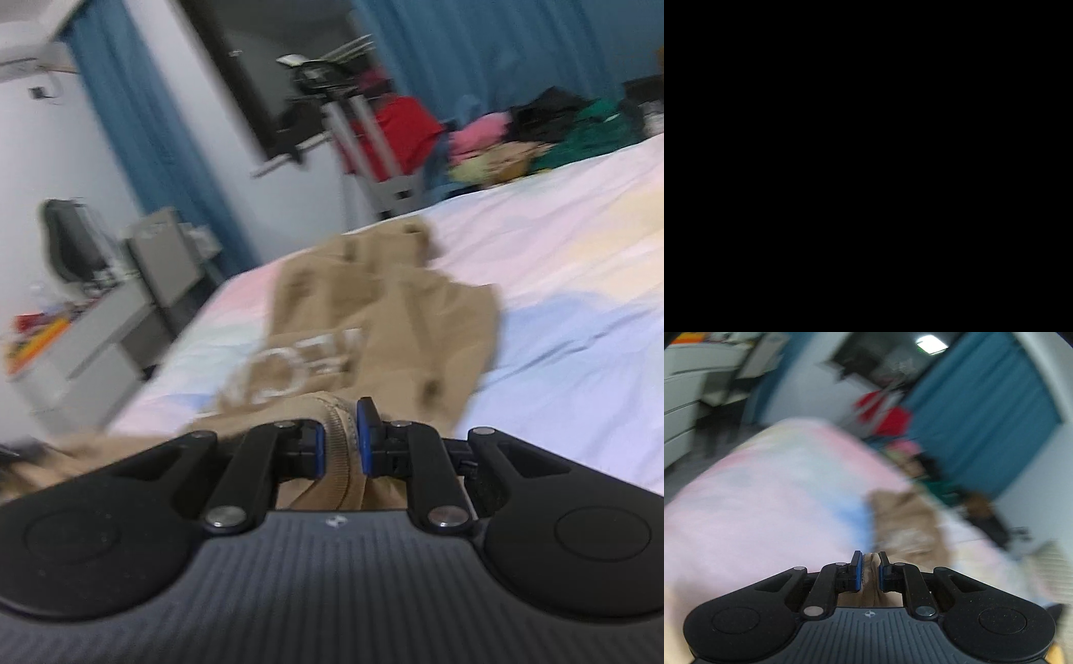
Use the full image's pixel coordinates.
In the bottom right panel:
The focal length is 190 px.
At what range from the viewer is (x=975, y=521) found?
1.317 m

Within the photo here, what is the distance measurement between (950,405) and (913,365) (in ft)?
1.676

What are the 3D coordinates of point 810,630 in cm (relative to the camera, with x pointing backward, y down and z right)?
(-5.0, 3.9, -1.9)

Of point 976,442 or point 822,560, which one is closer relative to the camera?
point 822,560

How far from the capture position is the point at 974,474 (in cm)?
177.5

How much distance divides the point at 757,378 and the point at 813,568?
1415mm

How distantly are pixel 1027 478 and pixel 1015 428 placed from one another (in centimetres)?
57.6

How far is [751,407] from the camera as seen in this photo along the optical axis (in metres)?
1.318

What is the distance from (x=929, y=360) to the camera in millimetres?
1302

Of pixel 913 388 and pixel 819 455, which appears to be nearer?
pixel 819 455

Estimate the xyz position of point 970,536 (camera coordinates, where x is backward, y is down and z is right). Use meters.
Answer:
(-0.767, 0.123, 0.460)

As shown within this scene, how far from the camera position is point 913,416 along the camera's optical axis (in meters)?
1.458

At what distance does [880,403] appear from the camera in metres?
1.069

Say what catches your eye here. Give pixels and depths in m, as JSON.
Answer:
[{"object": "tan sweatshirt", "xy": [904, 521], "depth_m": 0.388}]

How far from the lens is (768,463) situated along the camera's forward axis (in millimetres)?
309

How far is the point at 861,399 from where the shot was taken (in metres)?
1.230

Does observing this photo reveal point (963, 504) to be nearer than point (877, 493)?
No

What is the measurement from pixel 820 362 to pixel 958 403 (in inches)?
49.60
